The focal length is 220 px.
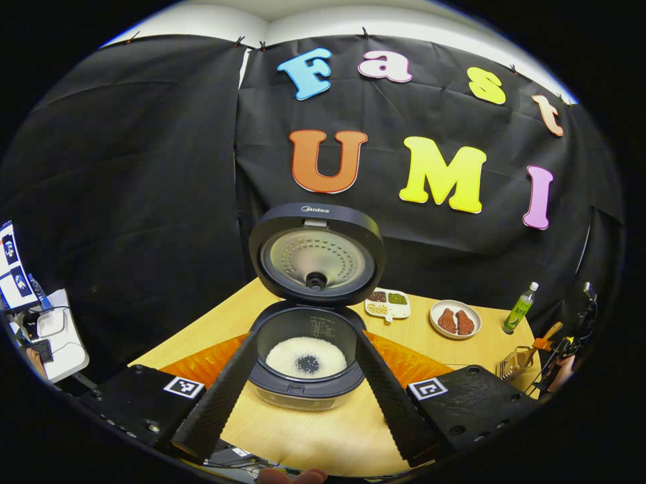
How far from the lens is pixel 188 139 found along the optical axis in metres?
0.65

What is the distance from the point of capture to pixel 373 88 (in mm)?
640

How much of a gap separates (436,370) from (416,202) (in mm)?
760

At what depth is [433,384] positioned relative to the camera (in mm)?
63

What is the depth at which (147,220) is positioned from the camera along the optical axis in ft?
1.97

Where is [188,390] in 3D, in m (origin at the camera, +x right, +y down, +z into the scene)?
(-0.054, 0.069, 0.054)

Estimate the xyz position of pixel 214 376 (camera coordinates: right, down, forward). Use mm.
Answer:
(-53, 76, 76)

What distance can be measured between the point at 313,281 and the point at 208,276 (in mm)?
731

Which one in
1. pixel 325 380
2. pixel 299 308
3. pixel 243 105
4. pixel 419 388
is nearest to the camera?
pixel 419 388

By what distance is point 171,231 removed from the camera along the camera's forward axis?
0.70 metres

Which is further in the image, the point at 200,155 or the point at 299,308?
the point at 200,155

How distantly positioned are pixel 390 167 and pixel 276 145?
0.49 m

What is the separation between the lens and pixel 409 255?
0.80m

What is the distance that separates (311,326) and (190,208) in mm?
715

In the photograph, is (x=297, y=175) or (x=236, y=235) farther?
(x=236, y=235)

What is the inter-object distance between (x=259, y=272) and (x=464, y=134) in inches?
34.46

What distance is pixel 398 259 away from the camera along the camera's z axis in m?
0.82

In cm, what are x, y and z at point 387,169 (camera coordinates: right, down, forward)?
(24.6, -30.9, 74.0)

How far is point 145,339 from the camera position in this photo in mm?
605

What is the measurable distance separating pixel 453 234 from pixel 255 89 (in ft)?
3.83

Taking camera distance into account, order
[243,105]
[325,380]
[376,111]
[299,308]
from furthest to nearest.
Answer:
[243,105] > [376,111] > [299,308] > [325,380]

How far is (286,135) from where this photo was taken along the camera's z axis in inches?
32.29
